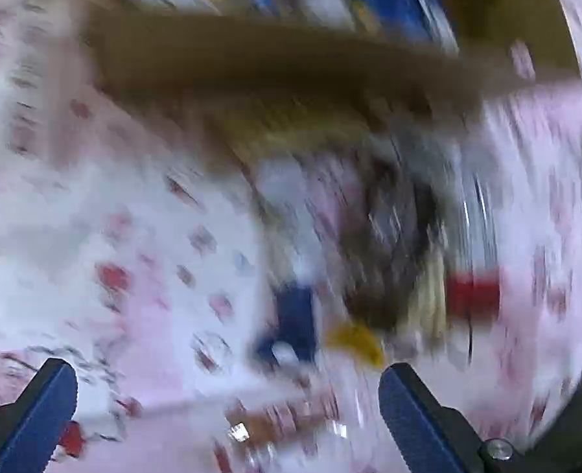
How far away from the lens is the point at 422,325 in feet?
0.68

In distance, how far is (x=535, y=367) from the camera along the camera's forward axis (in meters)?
0.24

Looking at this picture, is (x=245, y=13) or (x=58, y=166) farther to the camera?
(x=58, y=166)

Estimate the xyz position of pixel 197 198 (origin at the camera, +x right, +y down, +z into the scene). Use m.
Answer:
(-0.045, -0.019, 0.189)

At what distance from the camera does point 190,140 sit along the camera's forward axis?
0.636 feet

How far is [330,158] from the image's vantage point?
223 mm

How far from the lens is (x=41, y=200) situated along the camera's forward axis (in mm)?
160

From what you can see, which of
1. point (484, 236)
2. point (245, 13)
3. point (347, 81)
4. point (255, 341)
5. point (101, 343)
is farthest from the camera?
point (484, 236)

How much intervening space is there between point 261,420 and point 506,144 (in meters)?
0.27

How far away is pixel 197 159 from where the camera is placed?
19.3 centimetres

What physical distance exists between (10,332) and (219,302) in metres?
0.10

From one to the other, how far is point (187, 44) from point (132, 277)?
104 millimetres

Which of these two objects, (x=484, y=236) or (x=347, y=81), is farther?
(x=484, y=236)

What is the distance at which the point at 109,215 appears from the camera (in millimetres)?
172

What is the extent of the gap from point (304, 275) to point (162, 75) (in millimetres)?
119

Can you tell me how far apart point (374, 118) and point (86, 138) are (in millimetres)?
160

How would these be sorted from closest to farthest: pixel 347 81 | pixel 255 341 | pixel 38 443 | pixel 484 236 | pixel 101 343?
pixel 38 443 → pixel 101 343 → pixel 255 341 → pixel 347 81 → pixel 484 236

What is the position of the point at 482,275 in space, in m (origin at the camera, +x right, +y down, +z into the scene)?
(0.117, 0.022, 0.223)

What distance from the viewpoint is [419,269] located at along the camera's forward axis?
0.685 ft

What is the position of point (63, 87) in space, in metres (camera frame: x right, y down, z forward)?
(-0.116, -0.081, 0.174)

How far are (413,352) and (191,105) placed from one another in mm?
178

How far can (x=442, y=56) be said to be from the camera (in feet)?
0.52

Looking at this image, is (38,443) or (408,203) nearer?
(38,443)
